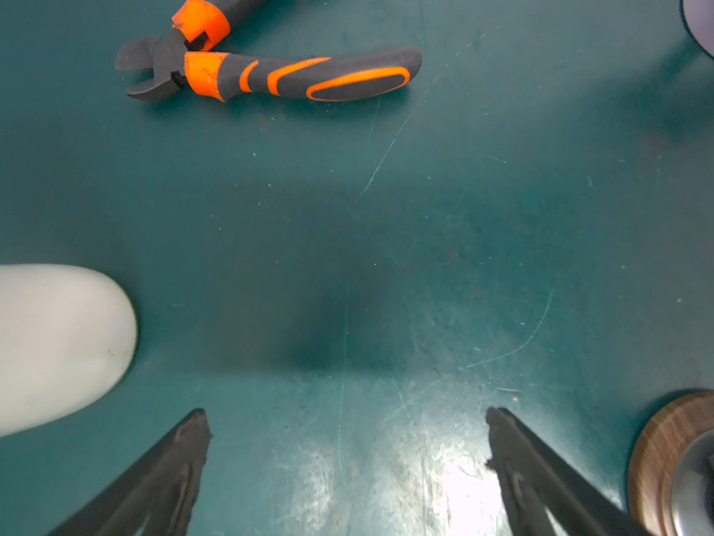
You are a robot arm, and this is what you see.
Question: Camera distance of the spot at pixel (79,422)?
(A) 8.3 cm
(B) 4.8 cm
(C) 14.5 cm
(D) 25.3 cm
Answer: (C)

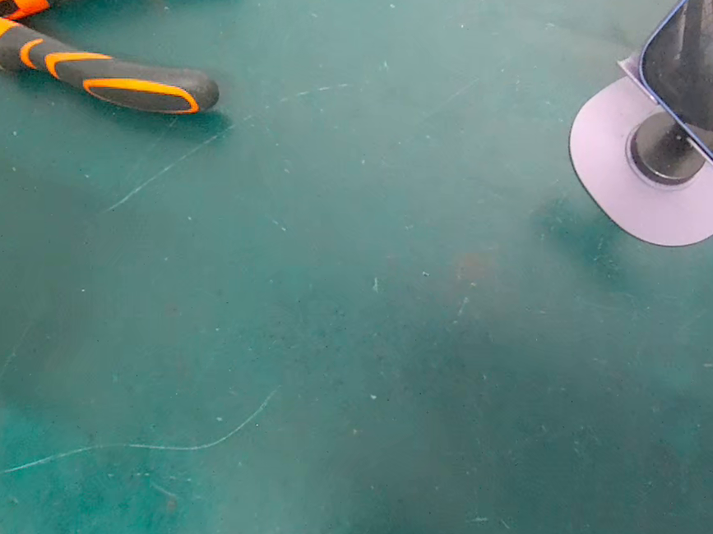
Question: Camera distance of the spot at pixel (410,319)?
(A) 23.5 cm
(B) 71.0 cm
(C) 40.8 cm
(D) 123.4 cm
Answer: (A)

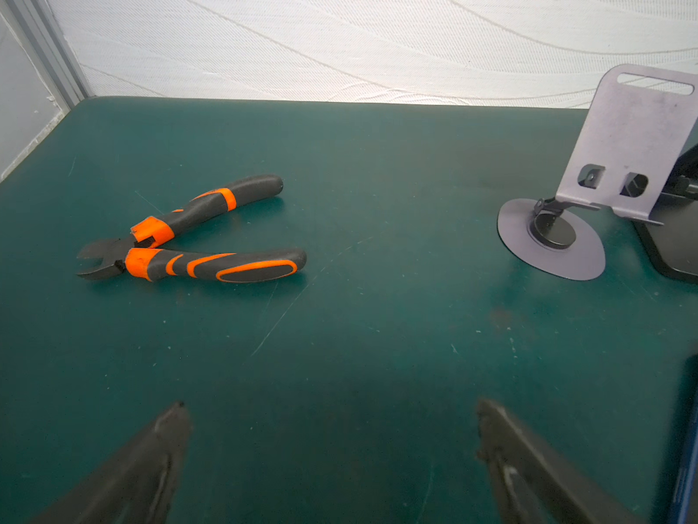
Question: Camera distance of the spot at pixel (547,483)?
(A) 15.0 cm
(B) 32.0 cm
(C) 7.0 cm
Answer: (C)

